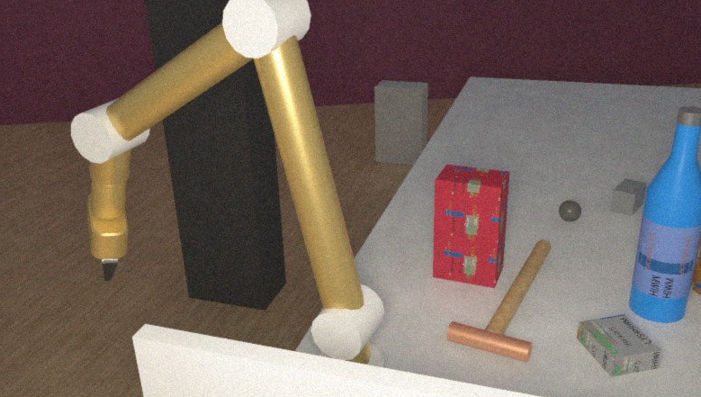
### What's the distance from my viewpoint to the box at (619, 345)? Use a full sentence.
From the lens, the box at (619, 345) is about 35.9in away.

### What's the distance from my viewpoint to the point at (350, 356)? Use a full sentence.
From the lens, the point at (350, 356) is about 33.1in away.

### What's the distance from my viewpoint to the bottle at (670, 228)? Use a full sentence.
From the lens, the bottle at (670, 228) is about 37.1in away.

